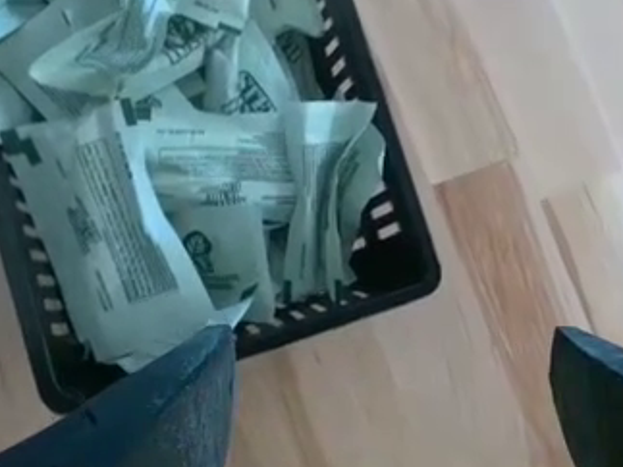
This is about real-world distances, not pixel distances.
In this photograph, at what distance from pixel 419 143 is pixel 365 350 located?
0.09 m

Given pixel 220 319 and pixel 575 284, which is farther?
pixel 575 284

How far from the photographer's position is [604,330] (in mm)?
255

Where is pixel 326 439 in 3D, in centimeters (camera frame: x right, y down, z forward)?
(0.6, 7.4, 22.3)

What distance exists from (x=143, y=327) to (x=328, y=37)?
0.341 feet

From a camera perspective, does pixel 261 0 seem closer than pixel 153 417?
No

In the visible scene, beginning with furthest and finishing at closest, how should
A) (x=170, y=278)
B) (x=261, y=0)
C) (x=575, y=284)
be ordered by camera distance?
(x=575, y=284) > (x=261, y=0) > (x=170, y=278)

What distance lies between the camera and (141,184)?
0.17 metres

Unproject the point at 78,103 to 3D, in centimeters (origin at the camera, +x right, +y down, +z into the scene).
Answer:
(-6.1, -3.4, 16.8)

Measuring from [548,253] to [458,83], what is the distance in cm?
8.0

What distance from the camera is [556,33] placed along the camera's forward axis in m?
0.27

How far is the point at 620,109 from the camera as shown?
0.28 meters

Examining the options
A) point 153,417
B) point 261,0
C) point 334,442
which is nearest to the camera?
point 153,417

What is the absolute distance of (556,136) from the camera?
10.46 inches

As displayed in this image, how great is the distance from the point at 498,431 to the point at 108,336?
152 millimetres

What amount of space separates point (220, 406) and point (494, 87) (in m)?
0.21

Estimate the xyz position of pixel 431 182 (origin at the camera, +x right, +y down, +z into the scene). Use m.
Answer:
(0.048, -0.020, 0.249)

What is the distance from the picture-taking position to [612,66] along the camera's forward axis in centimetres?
27.9

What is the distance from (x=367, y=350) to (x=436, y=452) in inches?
1.83

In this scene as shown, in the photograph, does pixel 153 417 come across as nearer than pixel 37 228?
Yes

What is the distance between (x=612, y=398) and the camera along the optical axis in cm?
8.4

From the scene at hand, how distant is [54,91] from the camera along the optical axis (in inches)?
6.62

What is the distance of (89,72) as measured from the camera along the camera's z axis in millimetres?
164
